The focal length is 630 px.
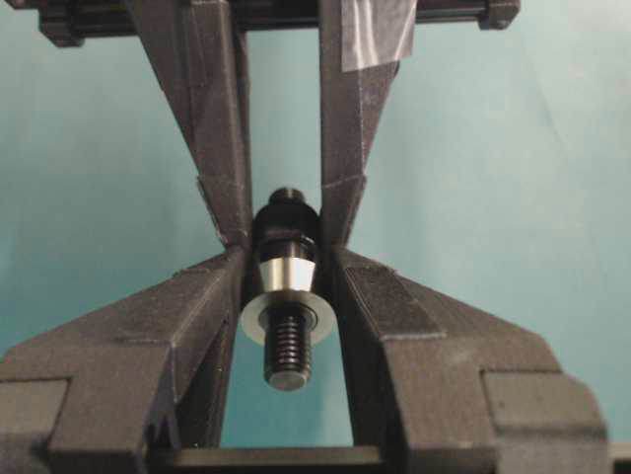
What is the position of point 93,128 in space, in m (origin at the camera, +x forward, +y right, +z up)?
(0.248, -0.083, 0.041)

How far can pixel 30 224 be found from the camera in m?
0.22

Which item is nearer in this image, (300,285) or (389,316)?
(389,316)

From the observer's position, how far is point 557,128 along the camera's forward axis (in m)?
0.27

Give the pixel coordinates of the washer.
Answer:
(326, 317)

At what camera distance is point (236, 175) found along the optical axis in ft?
0.39

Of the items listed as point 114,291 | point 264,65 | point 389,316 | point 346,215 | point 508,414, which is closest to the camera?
point 508,414

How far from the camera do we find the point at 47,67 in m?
0.27

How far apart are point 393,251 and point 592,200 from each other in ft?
0.29

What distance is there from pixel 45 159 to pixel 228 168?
0.15m

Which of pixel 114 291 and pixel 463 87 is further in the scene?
pixel 463 87

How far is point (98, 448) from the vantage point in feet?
0.21

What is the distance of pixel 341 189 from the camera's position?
117 mm

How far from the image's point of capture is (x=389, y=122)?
0.27 metres

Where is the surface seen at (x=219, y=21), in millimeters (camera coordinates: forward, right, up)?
(103, -14, 35)

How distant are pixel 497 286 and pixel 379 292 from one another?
13.1cm

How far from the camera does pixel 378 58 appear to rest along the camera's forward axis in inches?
4.09

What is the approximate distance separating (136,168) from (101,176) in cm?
1.3
